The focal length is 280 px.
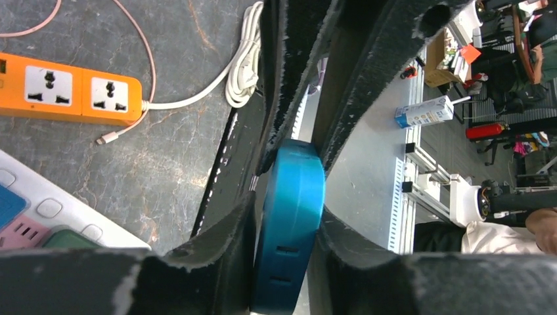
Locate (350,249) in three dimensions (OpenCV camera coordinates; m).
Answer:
(0.017, 0.023, 0.073)

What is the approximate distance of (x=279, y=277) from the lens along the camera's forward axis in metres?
0.097

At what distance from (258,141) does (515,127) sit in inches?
170.07

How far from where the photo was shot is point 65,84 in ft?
0.889

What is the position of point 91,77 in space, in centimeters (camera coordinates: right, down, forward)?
(-19.5, -8.2, 28.6)

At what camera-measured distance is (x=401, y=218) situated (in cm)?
71.3

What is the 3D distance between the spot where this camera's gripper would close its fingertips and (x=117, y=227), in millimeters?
223

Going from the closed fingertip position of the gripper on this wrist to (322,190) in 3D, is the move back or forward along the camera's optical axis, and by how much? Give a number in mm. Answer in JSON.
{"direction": "back", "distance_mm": 55}

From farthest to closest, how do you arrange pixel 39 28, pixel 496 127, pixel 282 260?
pixel 496 127 → pixel 39 28 → pixel 282 260

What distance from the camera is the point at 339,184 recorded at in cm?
57.1

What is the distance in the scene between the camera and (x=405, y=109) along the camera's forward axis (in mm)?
748

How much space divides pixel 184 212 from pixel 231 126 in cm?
14.1

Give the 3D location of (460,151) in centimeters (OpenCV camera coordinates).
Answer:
(213.4, -8.6, 339.9)

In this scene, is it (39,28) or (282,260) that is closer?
(282,260)

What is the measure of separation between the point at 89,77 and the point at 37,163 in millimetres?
98

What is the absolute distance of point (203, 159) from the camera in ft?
1.275

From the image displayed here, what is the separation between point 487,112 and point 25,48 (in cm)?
449.3

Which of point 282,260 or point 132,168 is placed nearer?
point 282,260

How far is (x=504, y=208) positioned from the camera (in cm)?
82.7

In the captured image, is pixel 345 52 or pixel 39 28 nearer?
pixel 345 52

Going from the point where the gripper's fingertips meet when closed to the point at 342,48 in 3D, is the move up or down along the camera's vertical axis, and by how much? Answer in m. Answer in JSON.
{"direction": "up", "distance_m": 0.061}

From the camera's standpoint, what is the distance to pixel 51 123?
0.285 meters

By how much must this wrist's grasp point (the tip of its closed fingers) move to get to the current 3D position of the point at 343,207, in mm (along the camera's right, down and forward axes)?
(124, 80, 420)

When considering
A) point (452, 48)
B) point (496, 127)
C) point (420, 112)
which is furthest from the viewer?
point (496, 127)

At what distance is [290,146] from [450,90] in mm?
3913

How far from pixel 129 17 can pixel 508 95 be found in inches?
154.75

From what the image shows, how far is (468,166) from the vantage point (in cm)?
352.2
